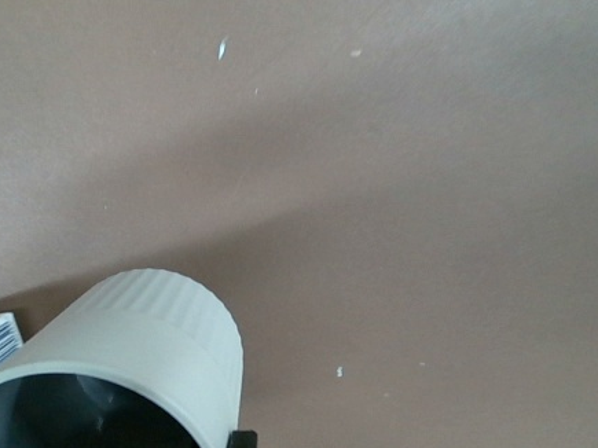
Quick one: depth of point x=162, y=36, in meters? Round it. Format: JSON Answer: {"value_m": 0.26}
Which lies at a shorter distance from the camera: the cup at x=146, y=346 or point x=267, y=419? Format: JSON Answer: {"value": "cup at x=146, y=346"}
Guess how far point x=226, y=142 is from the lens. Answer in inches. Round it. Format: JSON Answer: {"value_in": 11}
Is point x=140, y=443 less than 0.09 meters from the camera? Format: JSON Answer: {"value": false}
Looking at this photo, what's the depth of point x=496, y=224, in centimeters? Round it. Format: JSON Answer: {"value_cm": 28}
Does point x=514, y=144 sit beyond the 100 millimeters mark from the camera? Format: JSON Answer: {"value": true}
